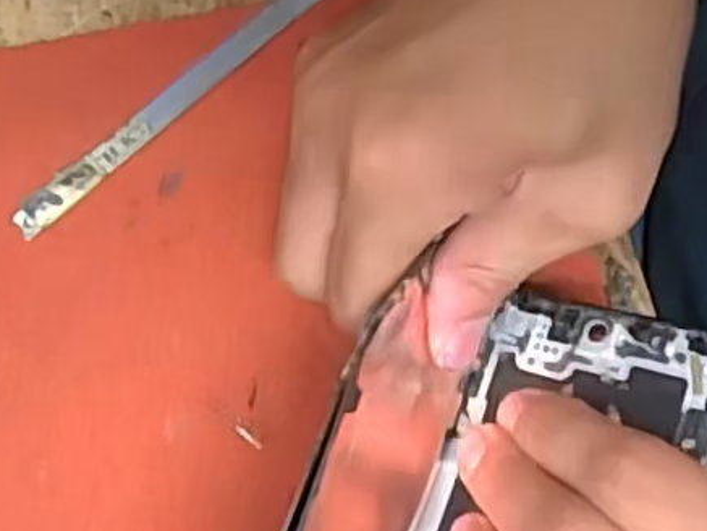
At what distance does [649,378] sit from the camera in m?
0.236

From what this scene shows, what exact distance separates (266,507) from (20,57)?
0.152 m

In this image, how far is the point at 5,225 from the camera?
0.866 feet

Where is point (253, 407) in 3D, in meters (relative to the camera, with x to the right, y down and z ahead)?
(-0.028, 0.039, 0.265)

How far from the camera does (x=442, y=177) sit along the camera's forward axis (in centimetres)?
20.0

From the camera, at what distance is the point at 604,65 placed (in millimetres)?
204

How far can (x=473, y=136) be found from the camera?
0.200 meters

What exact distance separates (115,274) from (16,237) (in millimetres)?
30

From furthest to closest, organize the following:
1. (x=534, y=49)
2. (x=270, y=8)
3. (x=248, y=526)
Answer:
(x=270, y=8)
(x=248, y=526)
(x=534, y=49)

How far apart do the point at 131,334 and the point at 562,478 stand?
0.122 m

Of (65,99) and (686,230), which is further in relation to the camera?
(686,230)

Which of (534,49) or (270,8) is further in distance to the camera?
(270,8)

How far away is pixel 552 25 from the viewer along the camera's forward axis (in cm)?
20.1

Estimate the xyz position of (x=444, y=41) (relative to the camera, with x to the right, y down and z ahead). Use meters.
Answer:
(0.019, -0.048, 0.202)

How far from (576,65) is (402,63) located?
0.121 feet

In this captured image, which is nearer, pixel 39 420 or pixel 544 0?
pixel 544 0

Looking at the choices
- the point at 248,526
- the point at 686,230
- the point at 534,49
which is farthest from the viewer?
the point at 686,230

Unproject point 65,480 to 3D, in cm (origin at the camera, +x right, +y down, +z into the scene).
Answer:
(-7.9, 5.8, 25.7)

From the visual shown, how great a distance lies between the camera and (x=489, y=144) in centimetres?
20.0

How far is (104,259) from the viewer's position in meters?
0.267

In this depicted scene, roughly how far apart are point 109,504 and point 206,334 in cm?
5.2

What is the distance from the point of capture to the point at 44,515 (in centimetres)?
25.5

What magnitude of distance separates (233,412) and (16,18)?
0.456 ft
